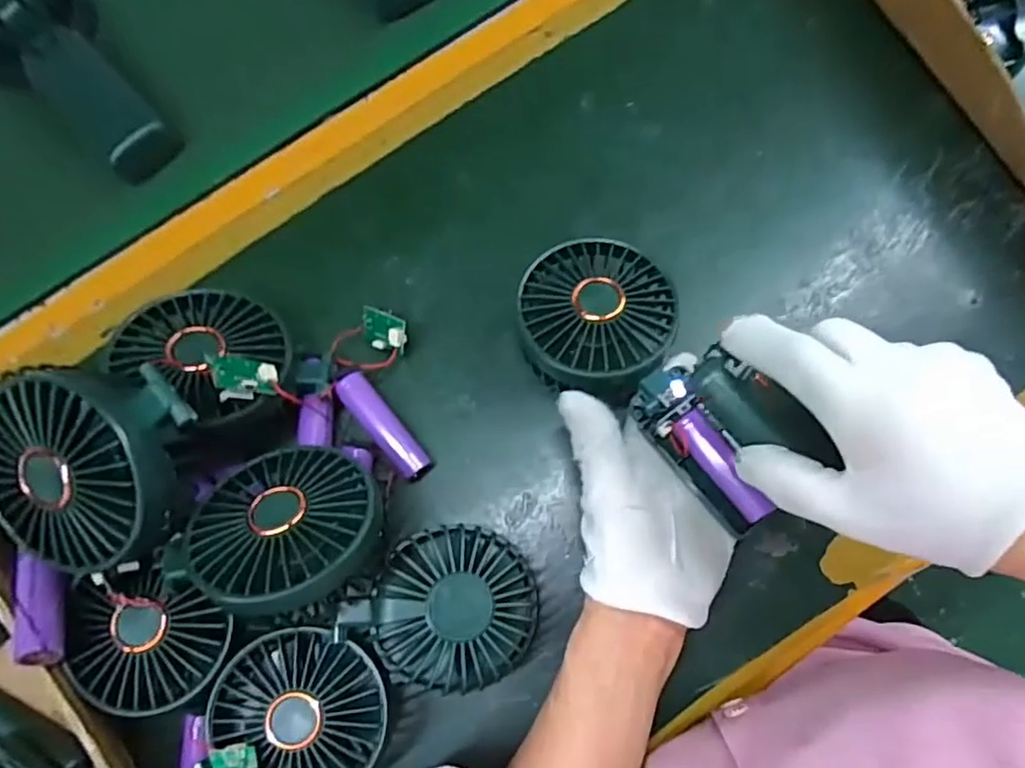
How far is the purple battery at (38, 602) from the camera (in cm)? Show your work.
Endpoints: (41, 559), (37, 666)
Real span: about 5.1 cm
Span in pixels = sqrt((41 - 37)^2 + (666 - 559)^2) = 107 px
Focal length: about 620 px
Distance = focal length * real span / span in pixels = 620 * 5.1 / 107 = 29.6 cm
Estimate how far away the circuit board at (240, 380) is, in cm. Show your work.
Endpoints: (211, 377), (279, 377)
Real span: about 3.3 cm
Span in pixels = 279 - 211 = 68 px
Distance = focal length * real span / span in pixels = 620 * 3.3 / 68 = 30.1 cm
